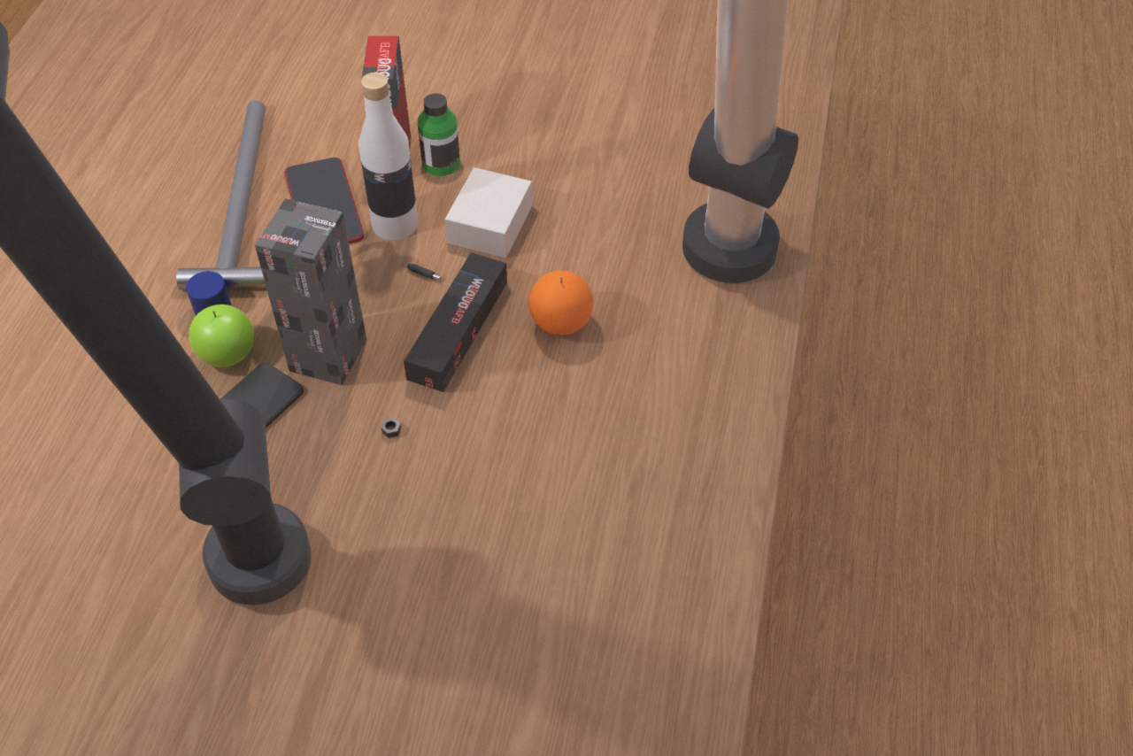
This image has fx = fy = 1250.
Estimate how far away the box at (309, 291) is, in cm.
141.0
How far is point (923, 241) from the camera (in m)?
2.564
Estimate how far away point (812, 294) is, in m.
2.474
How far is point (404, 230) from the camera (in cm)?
159.9
